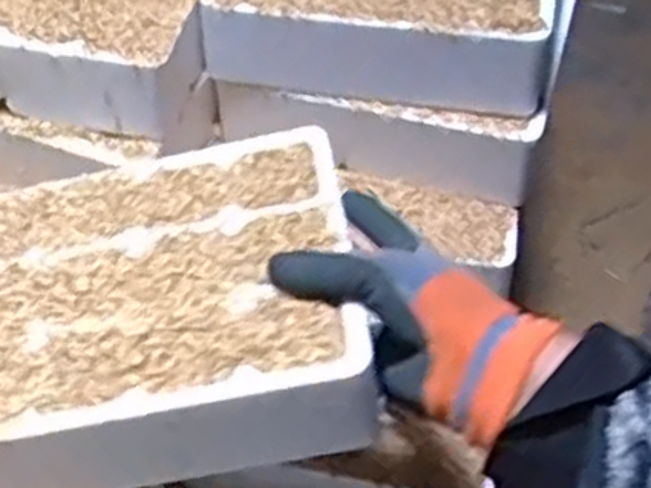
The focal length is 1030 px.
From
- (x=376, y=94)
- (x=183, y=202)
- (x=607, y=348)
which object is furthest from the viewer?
(x=376, y=94)

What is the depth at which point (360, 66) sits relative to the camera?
2.382 ft

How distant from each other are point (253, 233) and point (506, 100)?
0.242 m

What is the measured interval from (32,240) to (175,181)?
0.302ft

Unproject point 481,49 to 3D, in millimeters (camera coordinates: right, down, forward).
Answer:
(103, -131, 700)

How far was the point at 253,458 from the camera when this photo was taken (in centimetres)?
56.5

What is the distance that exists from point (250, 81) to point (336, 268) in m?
0.262

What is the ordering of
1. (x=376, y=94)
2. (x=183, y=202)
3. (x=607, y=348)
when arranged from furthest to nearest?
(x=376, y=94)
(x=183, y=202)
(x=607, y=348)

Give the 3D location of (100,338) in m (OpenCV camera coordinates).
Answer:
(-0.121, 0.051, 0.546)

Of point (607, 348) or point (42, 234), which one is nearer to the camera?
point (607, 348)

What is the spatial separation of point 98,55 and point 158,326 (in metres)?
0.220

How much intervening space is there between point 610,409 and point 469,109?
31.3cm

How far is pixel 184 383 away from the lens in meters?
0.526

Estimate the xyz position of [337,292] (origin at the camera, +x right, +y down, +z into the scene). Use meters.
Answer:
(0.005, 0.025, 0.536)

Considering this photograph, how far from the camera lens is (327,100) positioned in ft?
2.458

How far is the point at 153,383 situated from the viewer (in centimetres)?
52.8

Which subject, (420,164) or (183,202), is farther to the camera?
(420,164)

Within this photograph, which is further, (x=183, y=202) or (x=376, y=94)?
(x=376, y=94)

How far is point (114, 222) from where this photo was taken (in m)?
0.602

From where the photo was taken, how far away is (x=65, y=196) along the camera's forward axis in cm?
62.2

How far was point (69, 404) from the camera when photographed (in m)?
0.521

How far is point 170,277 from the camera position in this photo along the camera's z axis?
564 millimetres

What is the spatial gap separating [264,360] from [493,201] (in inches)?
12.01
